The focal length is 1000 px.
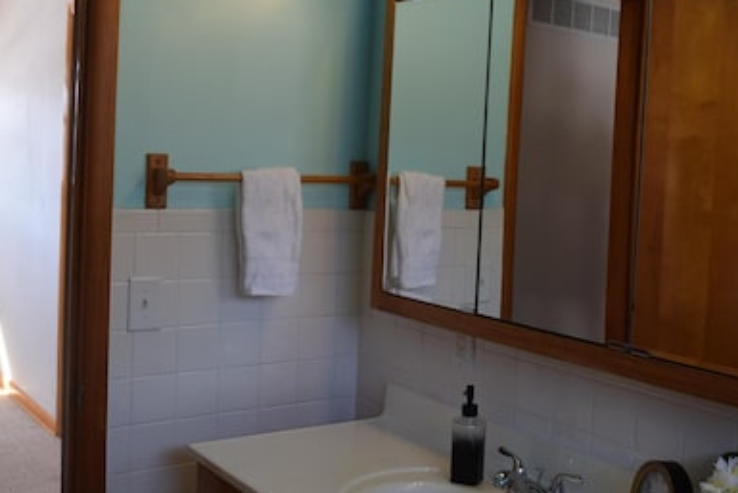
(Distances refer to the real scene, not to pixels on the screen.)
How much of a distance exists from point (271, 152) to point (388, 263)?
1.32 ft

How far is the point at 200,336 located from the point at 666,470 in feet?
3.94

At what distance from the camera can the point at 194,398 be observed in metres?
2.46

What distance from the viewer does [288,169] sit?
247cm

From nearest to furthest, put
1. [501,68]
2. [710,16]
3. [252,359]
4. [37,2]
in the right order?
1. [710,16]
2. [501,68]
3. [252,359]
4. [37,2]

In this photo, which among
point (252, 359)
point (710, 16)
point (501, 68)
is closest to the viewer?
point (710, 16)

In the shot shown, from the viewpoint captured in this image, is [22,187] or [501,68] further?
[22,187]

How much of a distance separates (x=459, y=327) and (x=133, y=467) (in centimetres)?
84

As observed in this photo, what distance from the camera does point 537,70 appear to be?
2.03m

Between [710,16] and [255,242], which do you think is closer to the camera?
[710,16]

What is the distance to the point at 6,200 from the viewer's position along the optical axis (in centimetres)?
579

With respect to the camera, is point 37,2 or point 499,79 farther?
point 37,2

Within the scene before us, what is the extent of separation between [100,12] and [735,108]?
1.39 meters

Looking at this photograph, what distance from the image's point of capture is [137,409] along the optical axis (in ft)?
7.83

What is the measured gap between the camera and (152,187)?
2331 mm

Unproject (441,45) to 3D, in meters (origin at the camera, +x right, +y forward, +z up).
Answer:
(0.17, 2.29, 0.47)

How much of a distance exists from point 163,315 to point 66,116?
2.68m

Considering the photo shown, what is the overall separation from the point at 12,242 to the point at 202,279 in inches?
142

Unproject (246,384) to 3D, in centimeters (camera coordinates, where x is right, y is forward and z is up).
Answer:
(-30, 253, -34)

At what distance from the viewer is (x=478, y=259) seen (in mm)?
2186

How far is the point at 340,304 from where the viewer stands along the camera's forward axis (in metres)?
2.65

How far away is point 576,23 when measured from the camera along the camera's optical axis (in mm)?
1922

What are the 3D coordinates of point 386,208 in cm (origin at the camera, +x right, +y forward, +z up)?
(4, 245, 9)
